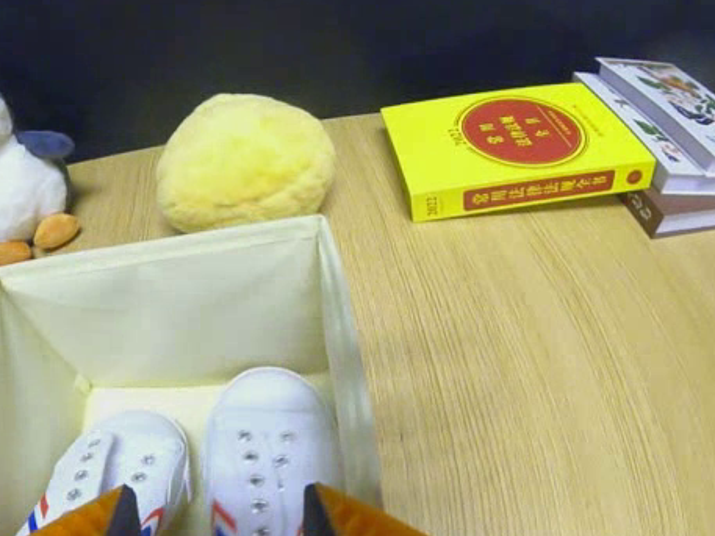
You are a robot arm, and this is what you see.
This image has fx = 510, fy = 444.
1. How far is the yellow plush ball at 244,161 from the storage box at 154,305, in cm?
They're about 18 cm apart.
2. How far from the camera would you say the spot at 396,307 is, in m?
It's about 0.41 m away.
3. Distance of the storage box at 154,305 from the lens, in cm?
Close to 27 cm.
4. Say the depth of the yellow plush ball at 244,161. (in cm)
Depth: 40 cm.
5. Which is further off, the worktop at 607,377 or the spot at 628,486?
The more distant is the worktop at 607,377.
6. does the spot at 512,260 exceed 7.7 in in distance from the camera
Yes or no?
yes
